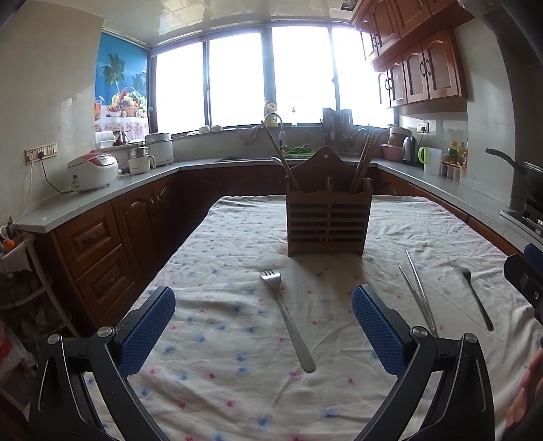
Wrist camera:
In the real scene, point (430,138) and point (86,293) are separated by 237.7 cm, point to point.
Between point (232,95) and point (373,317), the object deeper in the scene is point (232,95).
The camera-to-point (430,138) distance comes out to 129.3 cm.
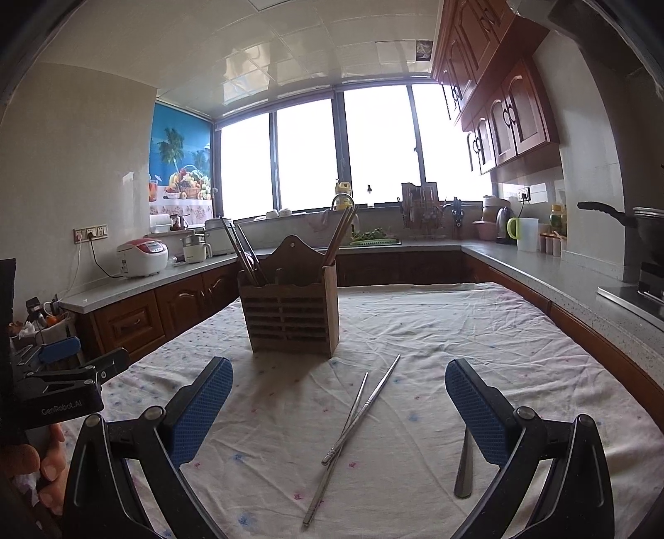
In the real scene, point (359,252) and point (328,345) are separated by 109.6 cm, point to point.
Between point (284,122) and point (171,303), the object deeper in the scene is point (284,122).
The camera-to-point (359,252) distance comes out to 143.0 cm.
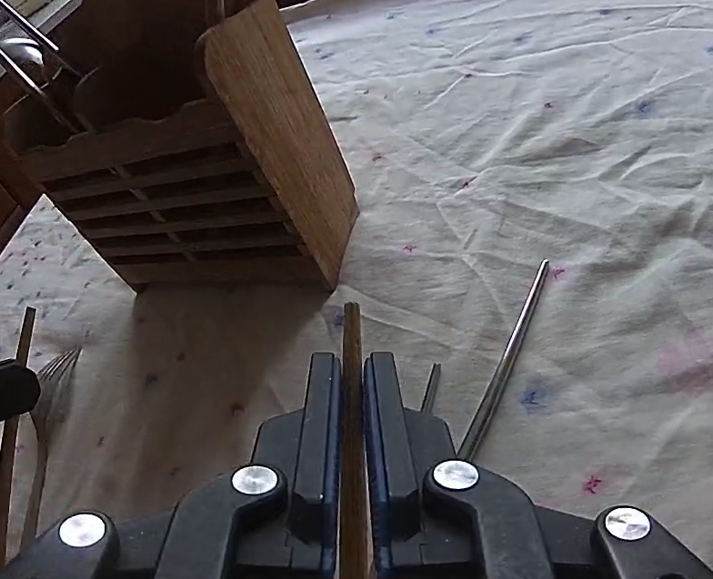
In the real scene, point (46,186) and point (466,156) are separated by 23.2 cm, point to point.
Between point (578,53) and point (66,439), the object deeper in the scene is point (578,53).
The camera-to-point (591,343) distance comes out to 20.9 cm.
